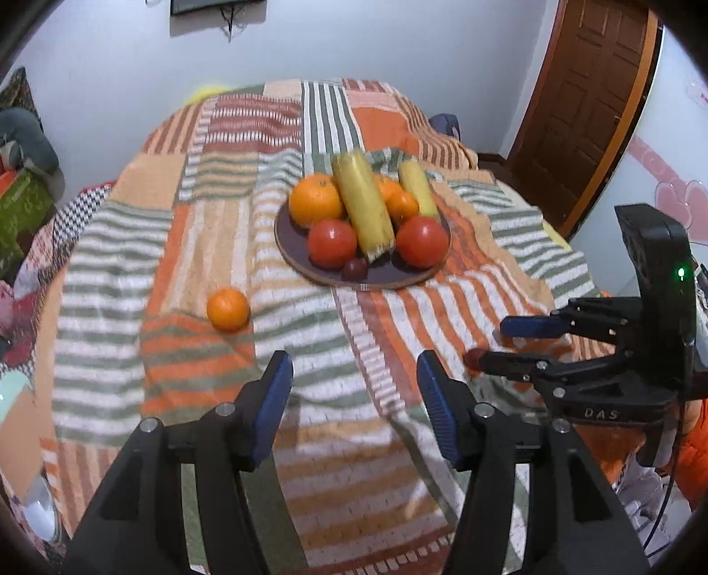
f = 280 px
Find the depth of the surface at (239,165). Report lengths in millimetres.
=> Approximately 362mm.
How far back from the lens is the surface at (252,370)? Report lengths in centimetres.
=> Roughly 18.0cm.
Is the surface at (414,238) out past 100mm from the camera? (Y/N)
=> Y
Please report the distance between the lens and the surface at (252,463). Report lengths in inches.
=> Around 2.5in.
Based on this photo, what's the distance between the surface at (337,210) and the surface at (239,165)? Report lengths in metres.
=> Roughly 0.211m in a straight line.
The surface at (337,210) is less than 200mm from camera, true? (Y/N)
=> N
